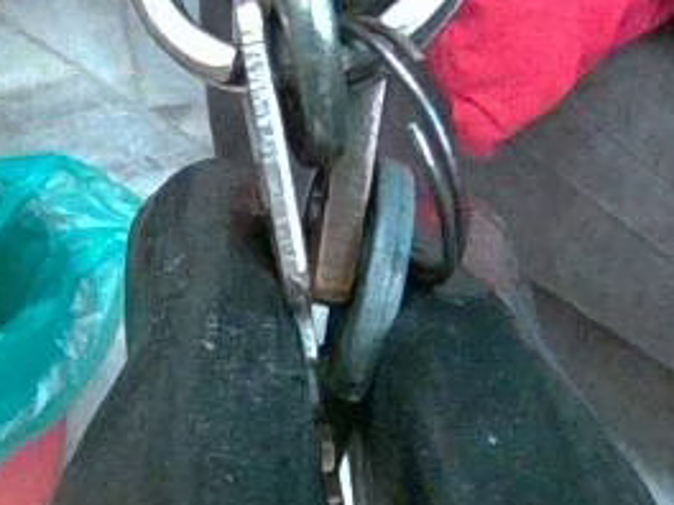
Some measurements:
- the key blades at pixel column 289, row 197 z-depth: 0.073m
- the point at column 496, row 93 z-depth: 0.664m
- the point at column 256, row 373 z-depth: 0.066m
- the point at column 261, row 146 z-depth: 0.073m
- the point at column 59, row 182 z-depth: 0.755m
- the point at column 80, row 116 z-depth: 1.154m
